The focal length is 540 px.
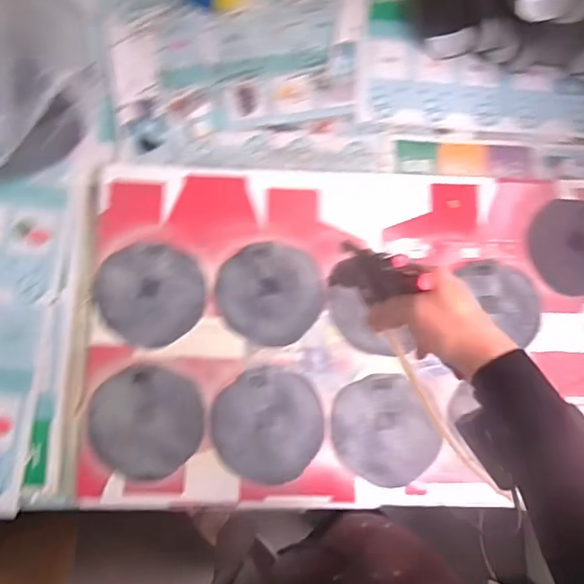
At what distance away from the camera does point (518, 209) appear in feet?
2.646

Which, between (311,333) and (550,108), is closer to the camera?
(311,333)

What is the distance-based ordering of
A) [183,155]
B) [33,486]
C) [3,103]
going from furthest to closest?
[183,155], [33,486], [3,103]

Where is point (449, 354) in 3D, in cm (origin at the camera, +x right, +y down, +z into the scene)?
(13.0, 5.2, 44.3)

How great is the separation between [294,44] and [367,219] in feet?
1.025

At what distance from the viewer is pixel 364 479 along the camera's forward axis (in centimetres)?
72.1

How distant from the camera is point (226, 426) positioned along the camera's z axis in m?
0.710

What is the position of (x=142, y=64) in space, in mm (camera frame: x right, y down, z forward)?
(-229, -349, 823)

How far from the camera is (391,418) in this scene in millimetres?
736

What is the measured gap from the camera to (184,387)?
0.712m

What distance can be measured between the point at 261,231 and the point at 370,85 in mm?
297

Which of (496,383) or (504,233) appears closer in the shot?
(496,383)

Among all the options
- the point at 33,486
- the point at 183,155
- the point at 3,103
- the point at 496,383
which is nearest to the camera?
the point at 496,383

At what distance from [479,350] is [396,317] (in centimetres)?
9.1

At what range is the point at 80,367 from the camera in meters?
0.725

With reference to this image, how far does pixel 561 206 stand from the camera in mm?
791

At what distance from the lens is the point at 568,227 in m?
0.793

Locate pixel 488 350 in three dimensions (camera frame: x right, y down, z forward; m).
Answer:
(0.158, 0.047, 0.432)

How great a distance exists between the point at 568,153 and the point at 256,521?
975 millimetres

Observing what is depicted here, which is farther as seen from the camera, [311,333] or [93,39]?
[93,39]

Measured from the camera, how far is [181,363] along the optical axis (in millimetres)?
717

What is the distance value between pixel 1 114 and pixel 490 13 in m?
0.682

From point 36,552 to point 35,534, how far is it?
0.038 meters
